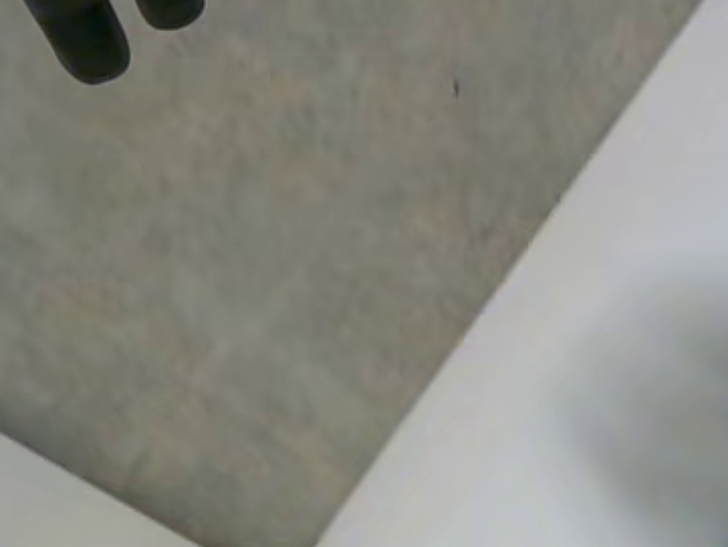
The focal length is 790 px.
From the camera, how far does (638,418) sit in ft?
0.940

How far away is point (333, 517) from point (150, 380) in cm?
16.1

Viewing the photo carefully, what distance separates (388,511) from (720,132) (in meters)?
0.282

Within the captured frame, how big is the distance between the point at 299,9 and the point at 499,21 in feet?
0.418

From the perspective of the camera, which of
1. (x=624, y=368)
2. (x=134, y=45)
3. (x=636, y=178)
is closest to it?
(x=624, y=368)

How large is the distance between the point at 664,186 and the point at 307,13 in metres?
0.249

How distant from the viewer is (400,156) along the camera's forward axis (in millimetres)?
519

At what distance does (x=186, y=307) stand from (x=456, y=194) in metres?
0.195

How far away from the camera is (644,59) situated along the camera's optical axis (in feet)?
1.668

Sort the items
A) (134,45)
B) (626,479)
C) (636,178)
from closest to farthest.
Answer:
(626,479)
(636,178)
(134,45)

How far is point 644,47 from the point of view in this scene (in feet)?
1.663

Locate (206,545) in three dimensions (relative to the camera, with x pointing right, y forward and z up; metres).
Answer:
(-0.111, 0.570, -0.193)

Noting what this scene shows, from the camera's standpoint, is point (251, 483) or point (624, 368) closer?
point (624, 368)

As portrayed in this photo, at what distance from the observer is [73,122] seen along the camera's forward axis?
1.669 feet

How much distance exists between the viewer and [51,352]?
0.540 meters

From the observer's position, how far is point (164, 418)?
21.74 inches

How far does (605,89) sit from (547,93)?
0.039 meters

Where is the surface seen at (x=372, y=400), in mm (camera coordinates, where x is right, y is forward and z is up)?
(6, 553, -88)

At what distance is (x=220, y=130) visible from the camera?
1.680ft

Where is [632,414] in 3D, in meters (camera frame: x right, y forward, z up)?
(0.100, 0.291, -0.053)

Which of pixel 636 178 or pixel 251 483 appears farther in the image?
pixel 251 483

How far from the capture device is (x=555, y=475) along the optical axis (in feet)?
1.041

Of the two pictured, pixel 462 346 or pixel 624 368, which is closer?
pixel 624 368
